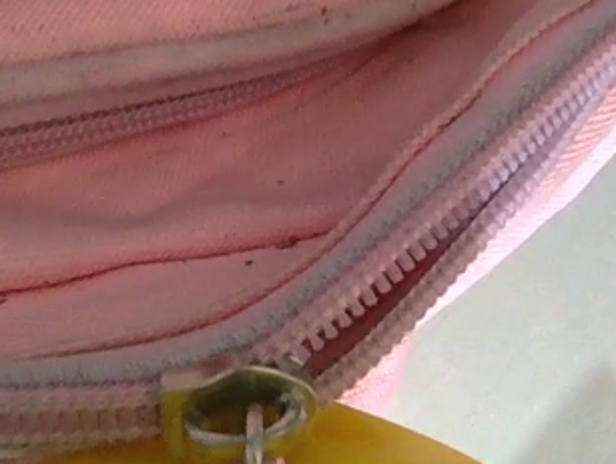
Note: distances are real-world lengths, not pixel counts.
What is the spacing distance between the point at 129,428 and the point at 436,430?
16.6 centimetres

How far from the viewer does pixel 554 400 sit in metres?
0.241

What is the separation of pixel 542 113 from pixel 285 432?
46 millimetres

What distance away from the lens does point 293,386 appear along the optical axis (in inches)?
2.97

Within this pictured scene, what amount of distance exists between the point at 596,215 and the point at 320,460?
19.5 centimetres

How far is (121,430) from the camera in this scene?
0.072 meters

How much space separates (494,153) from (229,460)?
4.2 cm

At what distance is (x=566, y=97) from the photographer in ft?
0.312

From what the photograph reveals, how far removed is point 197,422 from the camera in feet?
0.242

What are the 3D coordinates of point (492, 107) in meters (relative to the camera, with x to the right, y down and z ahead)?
(0.021, -0.014, 0.089)

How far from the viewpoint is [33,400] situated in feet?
0.224

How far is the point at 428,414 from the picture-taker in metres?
0.225

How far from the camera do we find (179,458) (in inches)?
3.01

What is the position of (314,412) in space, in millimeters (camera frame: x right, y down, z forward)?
(0, 17, 79)

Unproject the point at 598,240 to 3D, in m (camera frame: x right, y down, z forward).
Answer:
(0.088, 0.002, 0.249)

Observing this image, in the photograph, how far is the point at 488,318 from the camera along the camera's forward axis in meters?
0.233

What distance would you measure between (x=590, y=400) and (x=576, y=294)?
3.1cm
